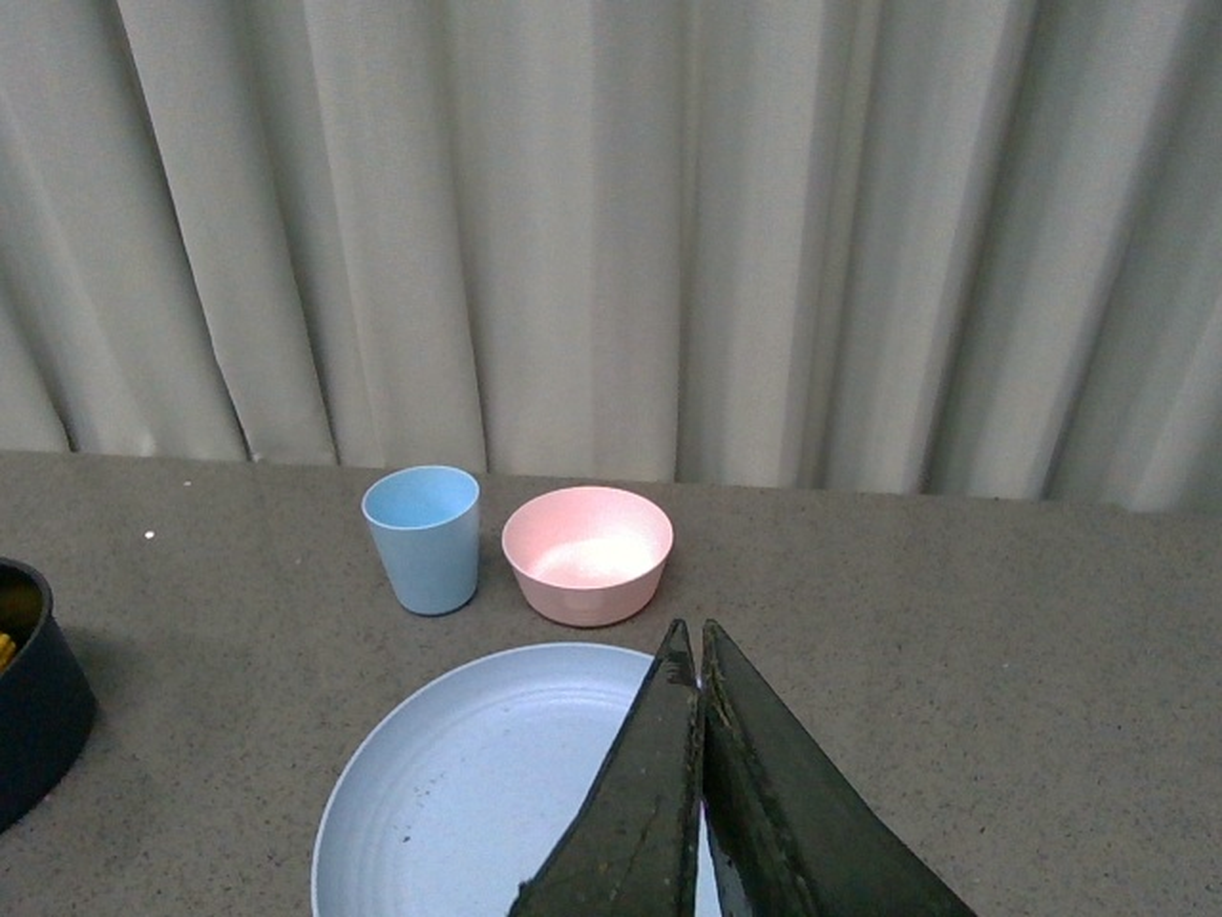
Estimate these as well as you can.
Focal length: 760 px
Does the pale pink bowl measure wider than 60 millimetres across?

Yes

